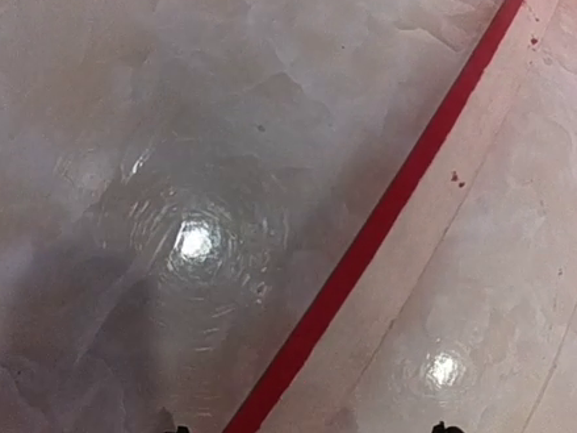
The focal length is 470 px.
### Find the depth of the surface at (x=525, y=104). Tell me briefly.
The estimated depth of the surface at (x=525, y=104) from the camera is 7 inches.

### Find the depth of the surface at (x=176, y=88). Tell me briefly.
The estimated depth of the surface at (x=176, y=88) from the camera is 5 inches.

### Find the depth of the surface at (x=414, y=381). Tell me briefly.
The estimated depth of the surface at (x=414, y=381) from the camera is 5 inches.

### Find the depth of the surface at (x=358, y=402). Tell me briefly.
The estimated depth of the surface at (x=358, y=402) from the camera is 5 inches.

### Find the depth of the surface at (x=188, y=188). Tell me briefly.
The estimated depth of the surface at (x=188, y=188) from the camera is 5 inches.

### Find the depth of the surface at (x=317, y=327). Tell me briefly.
The estimated depth of the surface at (x=317, y=327) from the camera is 5 inches.

